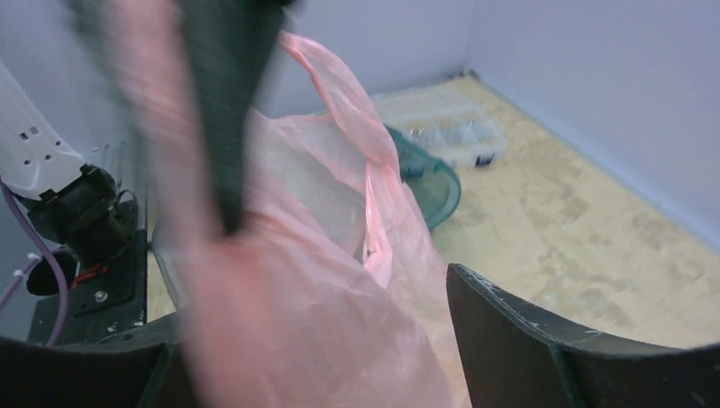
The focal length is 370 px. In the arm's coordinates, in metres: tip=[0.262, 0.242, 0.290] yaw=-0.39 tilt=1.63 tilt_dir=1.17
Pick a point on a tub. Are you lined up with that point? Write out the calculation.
Tub: pixel (436, 182)
Spot straight below the gripper: below the image
Offset right in the image ≈ 0.088 m
Offset up in the image ≈ 0.305 m
Image right, in the arm's axes = (cos(yaw), sin(yaw)) = (cos(-0.39), sin(-0.39)) = (0.925, -0.380)
Image up, in the arm's axes = (-sin(yaw), cos(yaw)) = (0.380, 0.925)
Move = offset right * image right + offset up * image up = 0.088 * (0.925, -0.380) + 0.305 * (0.380, 0.925) = (0.197, 0.249) m
Target = tip + move = (0.262, 0.242) + (0.197, 0.249) = (0.459, 0.491) m
Length of the move = sqrt(0.197^2 + 0.249^2) = 0.318 m
Lined up (within 0.02 m)? 0.318 >= 0.02, so no
